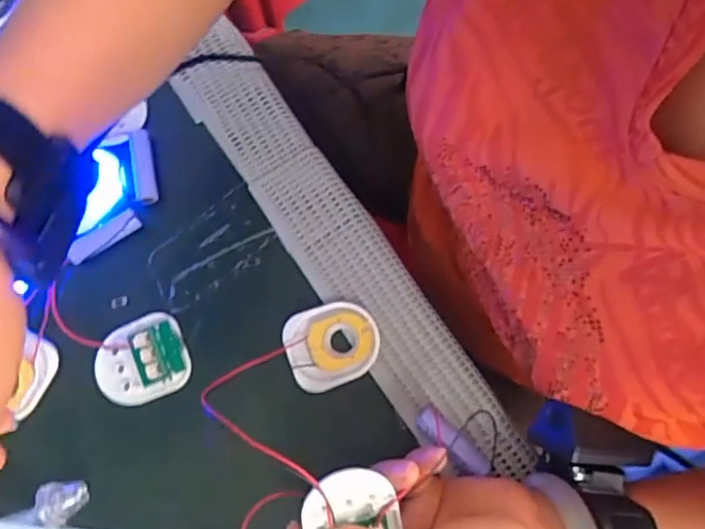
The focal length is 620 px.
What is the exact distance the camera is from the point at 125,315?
0.403 metres

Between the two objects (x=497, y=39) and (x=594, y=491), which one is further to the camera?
(x=594, y=491)

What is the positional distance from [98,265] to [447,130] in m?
0.245

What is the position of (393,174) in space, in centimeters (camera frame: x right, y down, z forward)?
(4.3, -9.4, 64.2)

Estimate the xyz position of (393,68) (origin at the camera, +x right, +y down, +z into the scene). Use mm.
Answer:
(44, -208, 657)

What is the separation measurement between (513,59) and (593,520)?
228 millimetres

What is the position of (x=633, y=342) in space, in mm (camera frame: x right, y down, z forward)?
(125, 34, 277)

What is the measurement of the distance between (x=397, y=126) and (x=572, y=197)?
38.6 centimetres

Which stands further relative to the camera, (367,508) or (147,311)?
(147,311)

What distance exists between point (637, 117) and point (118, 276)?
0.319 meters

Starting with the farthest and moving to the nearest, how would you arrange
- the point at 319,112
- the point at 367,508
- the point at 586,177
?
the point at 319,112 > the point at 367,508 > the point at 586,177

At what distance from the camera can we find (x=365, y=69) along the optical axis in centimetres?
66.7

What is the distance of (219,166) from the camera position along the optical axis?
423 mm

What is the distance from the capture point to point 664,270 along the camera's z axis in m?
0.264

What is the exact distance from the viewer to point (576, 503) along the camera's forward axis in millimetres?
318

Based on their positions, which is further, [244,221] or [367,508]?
[244,221]

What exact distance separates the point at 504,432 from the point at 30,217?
0.280 m

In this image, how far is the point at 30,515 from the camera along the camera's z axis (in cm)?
35.9

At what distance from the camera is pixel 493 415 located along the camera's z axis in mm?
376

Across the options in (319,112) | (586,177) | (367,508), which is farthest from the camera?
(319,112)

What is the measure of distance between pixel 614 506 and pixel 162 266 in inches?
11.80

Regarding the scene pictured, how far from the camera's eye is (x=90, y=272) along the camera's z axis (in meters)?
0.407

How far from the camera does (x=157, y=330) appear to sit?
39.1cm
